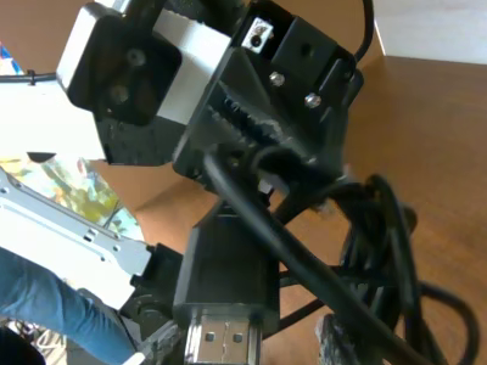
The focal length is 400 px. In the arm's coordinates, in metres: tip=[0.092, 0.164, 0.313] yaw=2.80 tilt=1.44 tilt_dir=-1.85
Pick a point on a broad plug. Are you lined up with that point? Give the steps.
Broad plug: at (223, 326)
Spot straight below the gripper: (266, 331)
Gap right in the image ≈ -0.008 m
Gap up in the image ≈ -0.002 m
Image right, in the arm's axes = (cos(yaw), sin(yaw)) = (cos(2.80), sin(2.80)) = (-0.942, 0.335)
Image up, in the arm's axes = (-sin(yaw), cos(yaw)) = (-0.335, -0.942)
Move = gap right × image right + gap up × image up = -0.008 × (-0.942, 0.335) + (-0.002) × (-0.335, -0.942) = (0.008, -0.001) m
Goal = tip + move = (0.092, 0.164) + (0.008, -0.001) = (0.100, 0.163) m
Distance to move = √(0.008² + (-0.001)²) = 0.008 m
Lined up (within 0.02 m)? 0.008 < 0.02, so yes
